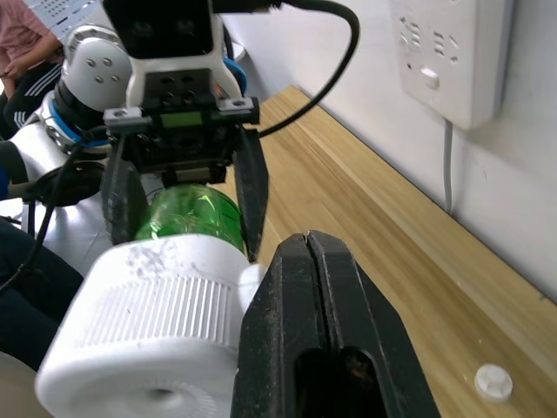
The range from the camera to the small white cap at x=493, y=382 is 11 in.
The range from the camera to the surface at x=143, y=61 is 6 in.
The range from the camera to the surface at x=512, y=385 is 11 in.
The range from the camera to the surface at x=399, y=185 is 18 in.
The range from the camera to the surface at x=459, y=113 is 10 in.
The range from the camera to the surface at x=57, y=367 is 3 in.
